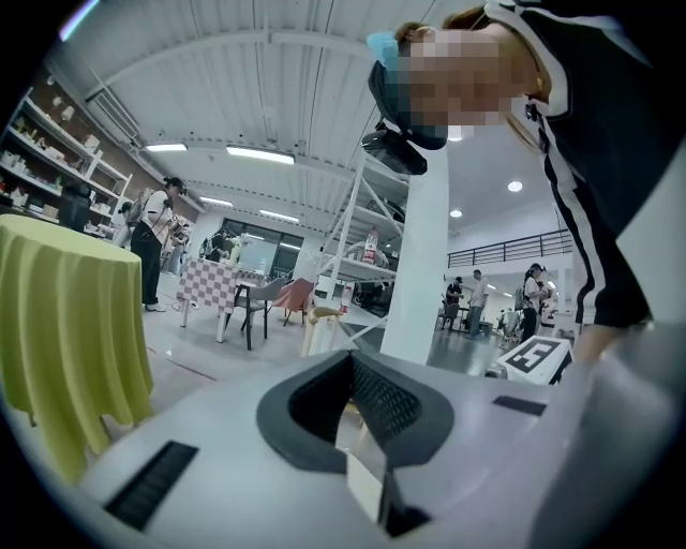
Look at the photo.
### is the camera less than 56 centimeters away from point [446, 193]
no

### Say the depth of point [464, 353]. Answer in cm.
Looks like 224.0 centimeters.

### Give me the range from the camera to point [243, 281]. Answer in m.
The depth is 1.552 meters.

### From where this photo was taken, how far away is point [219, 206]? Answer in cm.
That's 432.6 centimeters.

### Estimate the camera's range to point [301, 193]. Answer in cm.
Roughly 364.8 centimeters.

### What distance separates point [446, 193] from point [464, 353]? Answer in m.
Somewhere around 2.622 meters.

